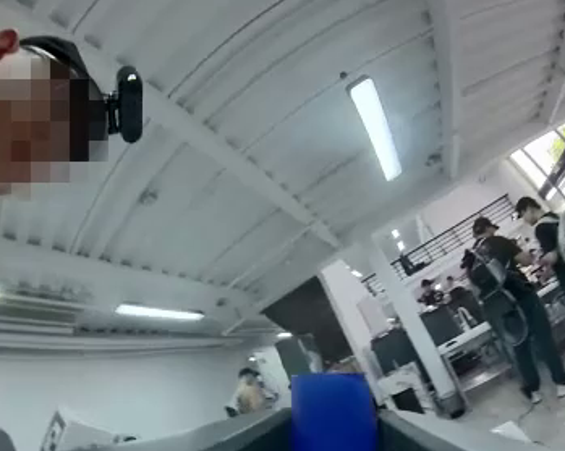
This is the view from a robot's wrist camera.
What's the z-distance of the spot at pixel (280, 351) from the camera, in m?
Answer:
3.680 m
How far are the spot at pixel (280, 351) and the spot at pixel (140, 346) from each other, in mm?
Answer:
2152 mm
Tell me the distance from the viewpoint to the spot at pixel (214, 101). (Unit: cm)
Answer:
167.0 cm
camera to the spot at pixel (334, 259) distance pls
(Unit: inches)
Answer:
139.7 in
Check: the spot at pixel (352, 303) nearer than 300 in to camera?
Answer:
yes
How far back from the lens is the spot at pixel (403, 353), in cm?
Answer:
263.7 cm
